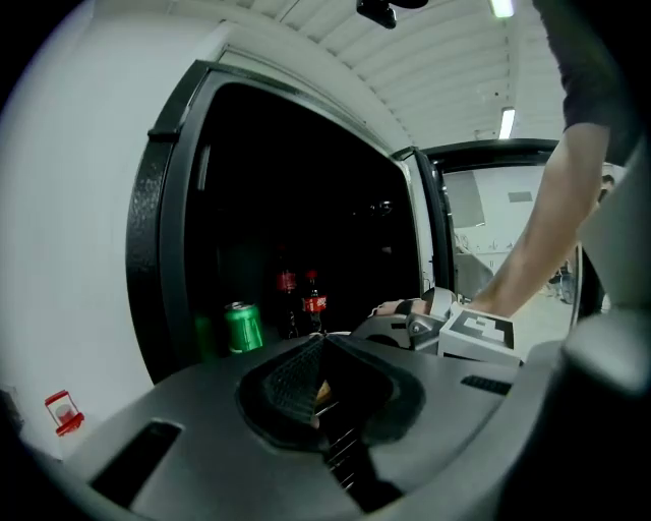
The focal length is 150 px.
further back: the surface at (362, 139) or the surface at (449, 283): the surface at (449, 283)
distance from camera to the surface at (226, 255): 34.3 centimeters
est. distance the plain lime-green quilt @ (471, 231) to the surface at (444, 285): plain lime-green quilt not found
nearest pick (the green can, the surface at (405, 134)): the green can
